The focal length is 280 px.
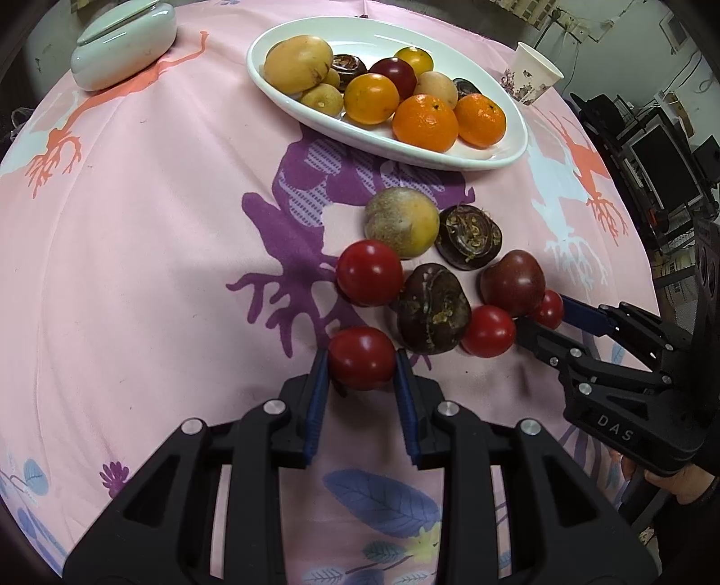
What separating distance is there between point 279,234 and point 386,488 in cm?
14.2

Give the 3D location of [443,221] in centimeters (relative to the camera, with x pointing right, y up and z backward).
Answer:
(4.8, 3.7, -15.0)

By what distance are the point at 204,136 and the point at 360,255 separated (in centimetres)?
13.6

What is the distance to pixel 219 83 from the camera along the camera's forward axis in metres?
0.164

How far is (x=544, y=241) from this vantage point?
19.3 cm

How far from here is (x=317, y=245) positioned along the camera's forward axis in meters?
0.143

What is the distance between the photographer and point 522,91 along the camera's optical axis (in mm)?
241

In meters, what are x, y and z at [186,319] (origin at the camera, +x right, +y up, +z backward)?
(-0.084, -0.016, -0.115)

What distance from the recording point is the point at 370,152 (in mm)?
157

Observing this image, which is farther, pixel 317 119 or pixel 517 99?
pixel 517 99

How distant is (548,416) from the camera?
0.481ft

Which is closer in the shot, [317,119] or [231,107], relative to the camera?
[317,119]

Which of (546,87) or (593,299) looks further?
(546,87)

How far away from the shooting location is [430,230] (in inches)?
5.34

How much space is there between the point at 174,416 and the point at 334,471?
0.081 m

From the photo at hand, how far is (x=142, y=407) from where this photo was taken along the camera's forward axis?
0.095 metres

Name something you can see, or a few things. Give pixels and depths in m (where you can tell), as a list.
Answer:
- white lidded dish [123, 45]
- white oval plate [495, 155]
- red tomato [362, 357]: 0.108 m
- yellow round fruit [401, 222]: 0.130 m

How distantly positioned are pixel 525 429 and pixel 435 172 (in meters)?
0.174
